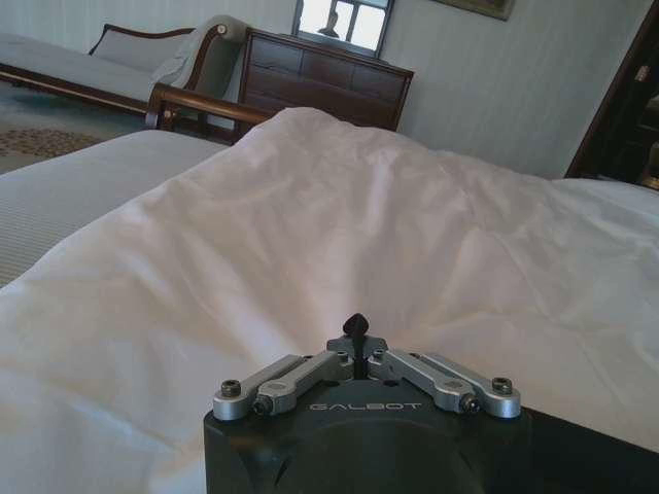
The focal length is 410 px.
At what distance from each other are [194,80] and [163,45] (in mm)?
737

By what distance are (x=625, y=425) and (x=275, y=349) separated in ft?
0.880

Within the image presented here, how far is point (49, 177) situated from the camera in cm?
86.0

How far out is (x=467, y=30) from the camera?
3.058 meters

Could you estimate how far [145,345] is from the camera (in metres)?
0.226

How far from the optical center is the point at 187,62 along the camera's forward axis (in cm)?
259.3

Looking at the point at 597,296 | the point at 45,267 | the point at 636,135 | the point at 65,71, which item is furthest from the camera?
the point at 636,135

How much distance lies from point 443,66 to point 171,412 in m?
3.476

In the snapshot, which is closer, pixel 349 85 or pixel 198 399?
pixel 198 399

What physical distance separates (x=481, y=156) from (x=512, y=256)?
3144 millimetres

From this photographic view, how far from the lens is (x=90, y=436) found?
17.4cm

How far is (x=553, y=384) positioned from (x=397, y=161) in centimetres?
72.4

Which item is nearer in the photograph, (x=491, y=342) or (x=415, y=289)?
(x=491, y=342)

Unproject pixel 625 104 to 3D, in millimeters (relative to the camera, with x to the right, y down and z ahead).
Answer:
(2235, -1123, 3062)

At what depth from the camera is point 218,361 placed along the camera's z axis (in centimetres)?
24.6

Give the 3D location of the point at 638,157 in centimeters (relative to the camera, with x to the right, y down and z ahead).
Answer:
(238.7, -73.1, 312.6)

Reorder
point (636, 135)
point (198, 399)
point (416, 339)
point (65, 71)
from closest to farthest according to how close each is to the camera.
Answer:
point (198, 399) < point (416, 339) < point (65, 71) < point (636, 135)

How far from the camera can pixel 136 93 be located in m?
2.612

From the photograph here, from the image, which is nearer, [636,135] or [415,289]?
[415,289]

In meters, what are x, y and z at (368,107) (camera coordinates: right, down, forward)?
(0.257, -1.024, 2.868)

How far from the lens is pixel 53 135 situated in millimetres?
2422

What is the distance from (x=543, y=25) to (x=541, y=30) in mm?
35

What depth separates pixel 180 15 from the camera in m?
3.099
